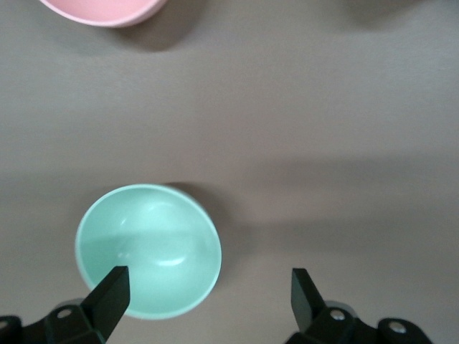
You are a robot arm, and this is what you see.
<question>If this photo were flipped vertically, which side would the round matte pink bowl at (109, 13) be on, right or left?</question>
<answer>Left</answer>
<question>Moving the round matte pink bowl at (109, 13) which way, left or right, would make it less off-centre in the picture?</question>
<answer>Right</answer>
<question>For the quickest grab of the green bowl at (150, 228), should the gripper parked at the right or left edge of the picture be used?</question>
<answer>Left</answer>
